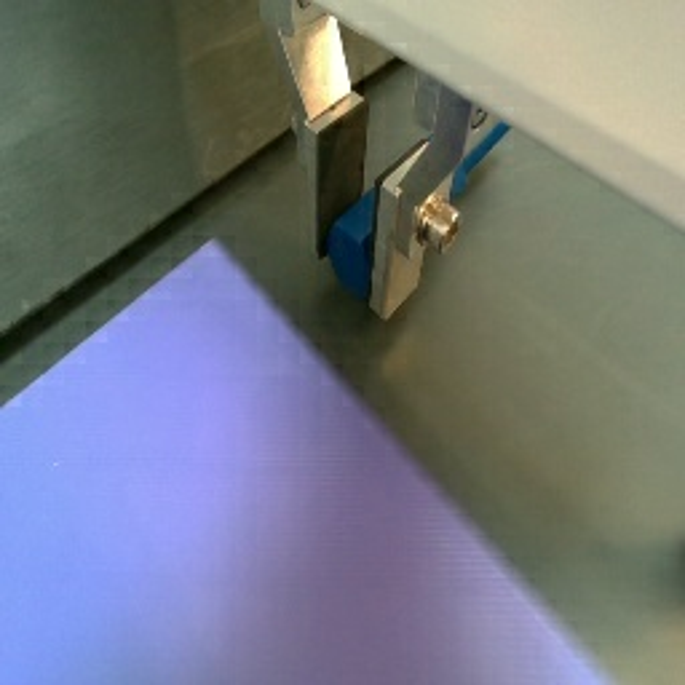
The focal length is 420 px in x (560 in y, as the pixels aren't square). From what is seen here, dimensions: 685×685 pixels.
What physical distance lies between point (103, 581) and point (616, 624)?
11.8 centimetres

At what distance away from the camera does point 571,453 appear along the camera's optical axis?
12.8cm

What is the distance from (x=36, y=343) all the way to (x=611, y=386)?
0.661 ft

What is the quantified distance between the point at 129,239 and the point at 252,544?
5.13 inches

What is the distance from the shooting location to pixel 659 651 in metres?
0.10

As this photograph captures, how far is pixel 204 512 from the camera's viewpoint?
0.215 ft

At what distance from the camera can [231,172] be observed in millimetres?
185

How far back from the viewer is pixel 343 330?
151 millimetres

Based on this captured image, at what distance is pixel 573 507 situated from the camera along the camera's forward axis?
12.0 centimetres

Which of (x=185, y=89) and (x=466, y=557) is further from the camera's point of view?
(x=185, y=89)

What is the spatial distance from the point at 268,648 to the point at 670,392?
0.14 metres

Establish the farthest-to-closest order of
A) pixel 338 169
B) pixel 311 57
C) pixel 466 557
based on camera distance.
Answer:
pixel 338 169
pixel 311 57
pixel 466 557

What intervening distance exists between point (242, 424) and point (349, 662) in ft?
0.11

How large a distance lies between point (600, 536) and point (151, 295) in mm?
125

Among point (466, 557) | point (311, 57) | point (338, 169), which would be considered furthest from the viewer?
point (338, 169)

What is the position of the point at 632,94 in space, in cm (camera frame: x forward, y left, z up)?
(5.5, -4.0, 2.5)

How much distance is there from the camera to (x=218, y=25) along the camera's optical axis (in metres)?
0.18

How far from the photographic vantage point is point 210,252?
0.09 meters

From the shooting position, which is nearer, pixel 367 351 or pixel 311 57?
pixel 311 57

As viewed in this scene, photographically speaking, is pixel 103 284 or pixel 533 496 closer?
pixel 533 496

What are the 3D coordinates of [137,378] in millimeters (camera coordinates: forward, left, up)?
(77, 36, -5)

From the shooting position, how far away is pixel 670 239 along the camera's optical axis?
0.17 metres

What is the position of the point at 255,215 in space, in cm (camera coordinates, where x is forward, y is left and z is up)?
(18.1, 3.4, 4.2)
